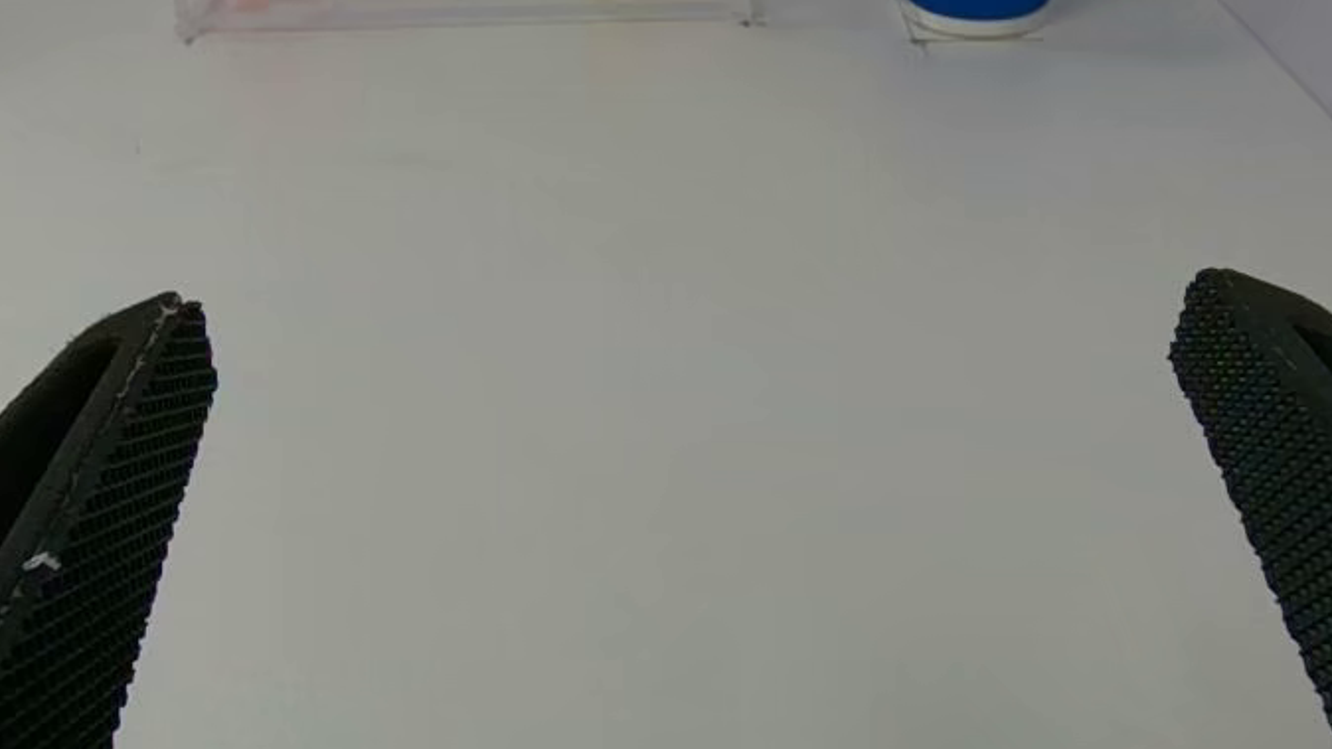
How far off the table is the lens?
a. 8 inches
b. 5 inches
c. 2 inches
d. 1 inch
a. 8 inches
